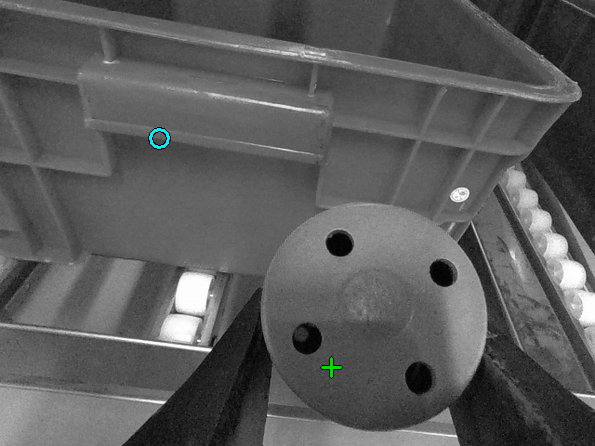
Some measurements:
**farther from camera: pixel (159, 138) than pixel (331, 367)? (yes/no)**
yes

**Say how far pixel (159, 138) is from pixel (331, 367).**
Looks like 4.8 inches.

